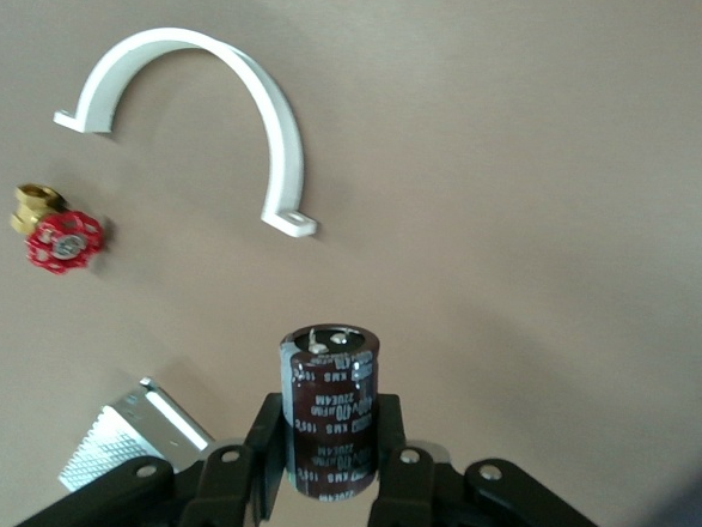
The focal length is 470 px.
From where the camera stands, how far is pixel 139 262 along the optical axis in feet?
1.191

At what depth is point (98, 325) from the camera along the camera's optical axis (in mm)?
393

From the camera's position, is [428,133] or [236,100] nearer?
[428,133]

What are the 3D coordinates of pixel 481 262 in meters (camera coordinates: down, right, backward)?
(0.000, 0.079, -0.279)

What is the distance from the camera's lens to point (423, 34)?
0.848 ft

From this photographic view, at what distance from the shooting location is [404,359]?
12.24 inches

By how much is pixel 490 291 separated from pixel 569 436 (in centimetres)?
10.6

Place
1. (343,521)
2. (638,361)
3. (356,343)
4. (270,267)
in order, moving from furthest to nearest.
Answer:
(343,521)
(270,267)
(638,361)
(356,343)

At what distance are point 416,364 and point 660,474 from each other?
0.526 ft

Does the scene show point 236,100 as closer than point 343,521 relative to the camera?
Yes

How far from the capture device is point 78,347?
408mm

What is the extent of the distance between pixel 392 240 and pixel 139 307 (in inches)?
8.59

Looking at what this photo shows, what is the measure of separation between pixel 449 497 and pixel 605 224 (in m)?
0.202

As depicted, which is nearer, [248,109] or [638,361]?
[638,361]

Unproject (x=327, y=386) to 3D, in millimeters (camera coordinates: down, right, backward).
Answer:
(34, -7, -130)

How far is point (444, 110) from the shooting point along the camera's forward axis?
10.43 inches

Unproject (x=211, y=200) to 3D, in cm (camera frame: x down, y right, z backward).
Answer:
(-4.4, -9.9, -32.8)

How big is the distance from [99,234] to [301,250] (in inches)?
6.51

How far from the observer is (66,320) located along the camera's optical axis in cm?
40.4

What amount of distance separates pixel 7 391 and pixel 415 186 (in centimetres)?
44.3

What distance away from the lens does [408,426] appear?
0.323 m

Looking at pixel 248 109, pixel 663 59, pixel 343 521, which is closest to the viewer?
pixel 663 59

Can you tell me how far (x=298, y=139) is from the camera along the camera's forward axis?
294 mm
